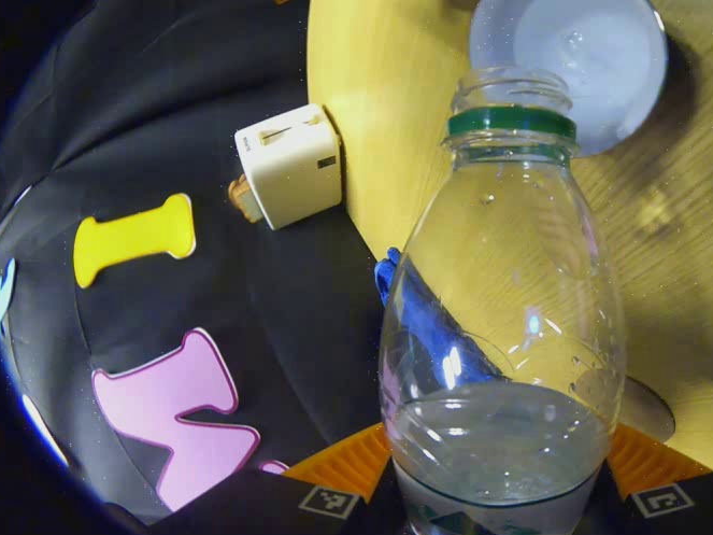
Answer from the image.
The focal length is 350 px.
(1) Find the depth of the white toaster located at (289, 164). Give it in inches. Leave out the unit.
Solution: 19.9
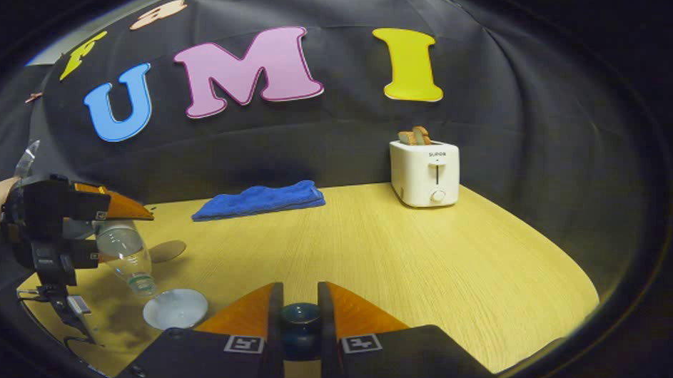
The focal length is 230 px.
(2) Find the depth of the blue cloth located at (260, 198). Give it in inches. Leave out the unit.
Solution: 23.3
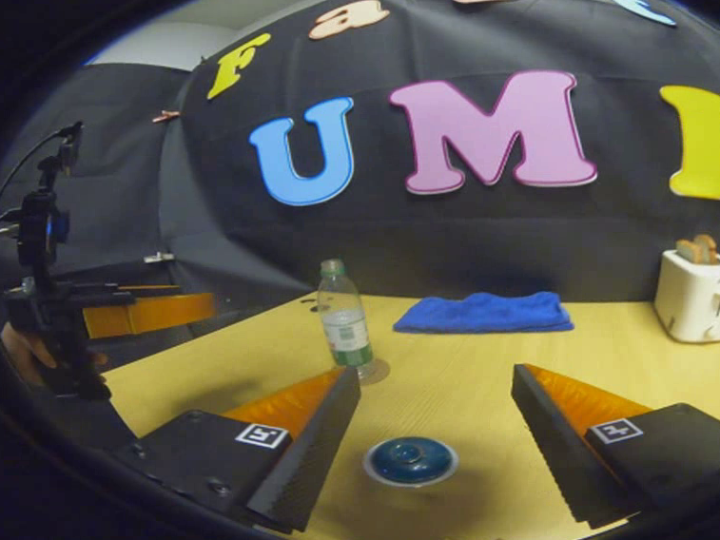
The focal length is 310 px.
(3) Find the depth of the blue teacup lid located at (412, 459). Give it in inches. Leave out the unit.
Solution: 9.6
